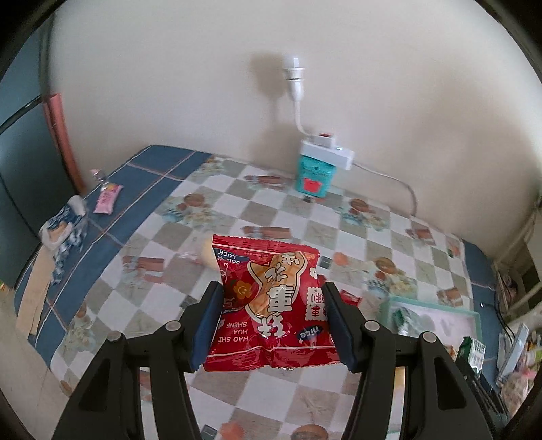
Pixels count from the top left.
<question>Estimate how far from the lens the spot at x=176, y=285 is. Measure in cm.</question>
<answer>About 30.8 cm.</answer>
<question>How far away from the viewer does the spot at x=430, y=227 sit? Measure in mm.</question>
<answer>About 455 mm.</answer>
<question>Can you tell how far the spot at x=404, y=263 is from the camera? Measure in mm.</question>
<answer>About 380 mm.</answer>
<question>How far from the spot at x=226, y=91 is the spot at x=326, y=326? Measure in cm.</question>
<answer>About 54.6 cm.</answer>
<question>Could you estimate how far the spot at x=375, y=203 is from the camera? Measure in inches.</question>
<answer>About 19.5 in.</answer>
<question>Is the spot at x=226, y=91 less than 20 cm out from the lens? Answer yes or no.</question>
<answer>No.</answer>
